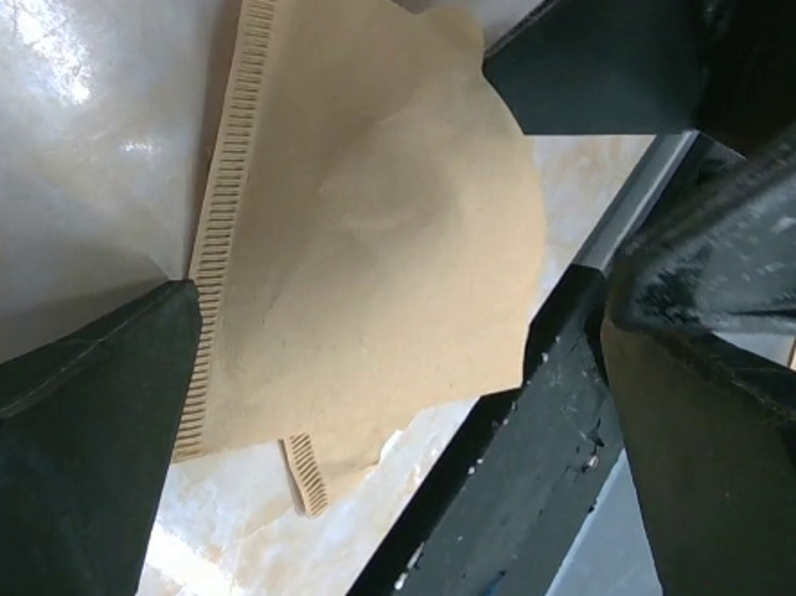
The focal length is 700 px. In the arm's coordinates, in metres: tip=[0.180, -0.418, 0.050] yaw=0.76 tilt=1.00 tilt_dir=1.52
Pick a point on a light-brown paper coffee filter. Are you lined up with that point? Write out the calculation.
Light-brown paper coffee filter: at (371, 248)
Going straight down, the gripper lands at: (302, 274)
Offset right in the image ≈ 0.019 m
Offset up in the image ≈ 0.003 m
Image right, in the arm's axes = (cos(yaw), sin(yaw)) = (cos(0.76), sin(0.76)) = (0.725, 0.689)
Image up, in the arm's axes = (-sin(yaw), cos(yaw)) = (-0.689, 0.725)
Move = offset right × image right + offset up × image up = 0.019 × (0.725, 0.689) + 0.003 × (-0.689, 0.725) = (0.012, 0.015) m
New position = tip + move = (0.180, -0.418) + (0.012, 0.015) = (0.192, -0.403) m
Distance to move = √(0.012² + 0.015²) = 0.019 m
Lined up (within 0.02 m)? 0.019 < 0.02, so yes
